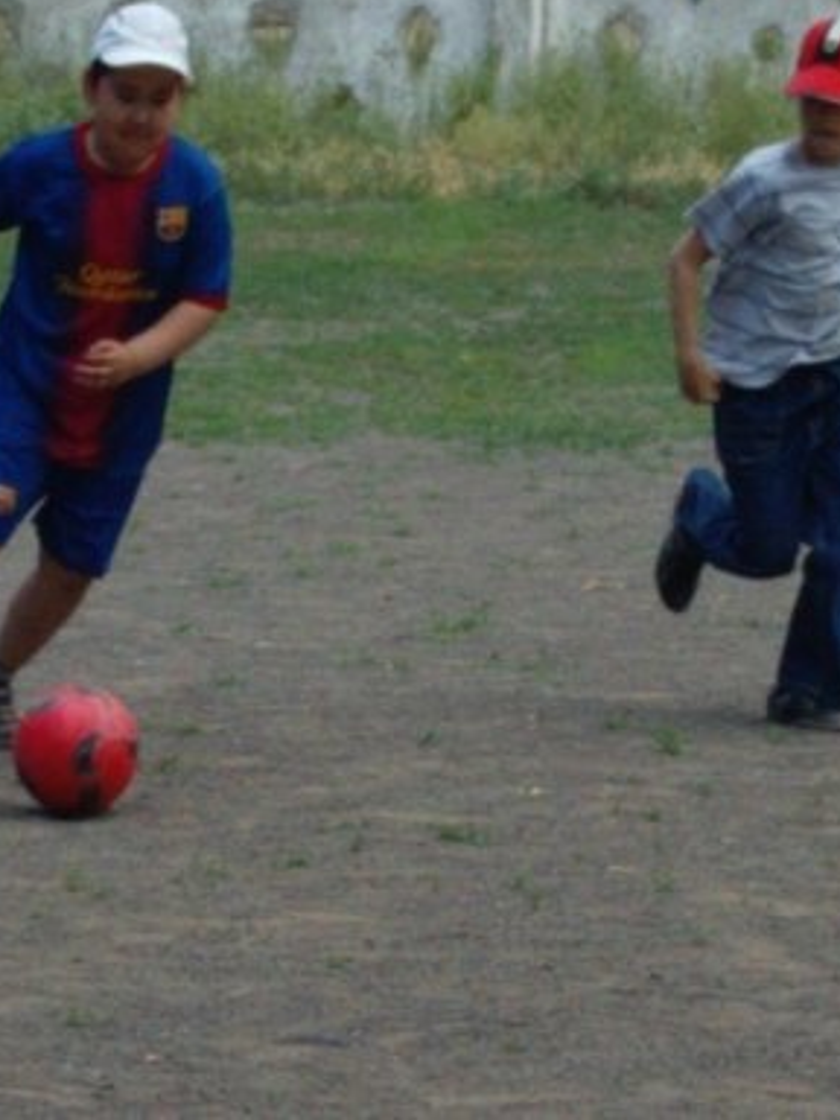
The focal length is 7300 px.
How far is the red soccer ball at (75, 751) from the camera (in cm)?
1553.3
